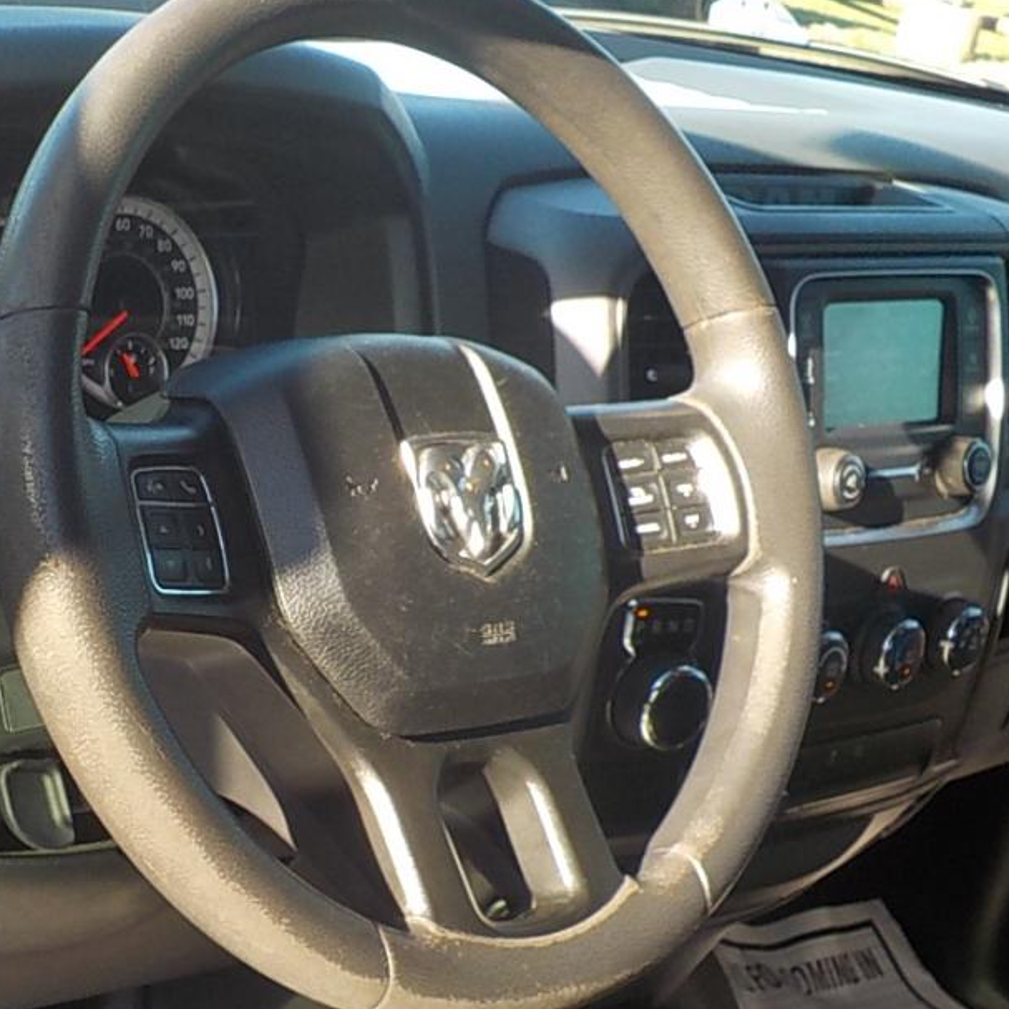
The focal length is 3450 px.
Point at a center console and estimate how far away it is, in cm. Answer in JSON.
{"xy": [888, 506], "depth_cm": 167.6}
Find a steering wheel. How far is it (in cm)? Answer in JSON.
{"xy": [400, 540], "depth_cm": 129.3}
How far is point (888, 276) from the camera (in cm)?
168.7
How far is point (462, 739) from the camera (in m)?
1.310
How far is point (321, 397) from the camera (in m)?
1.302
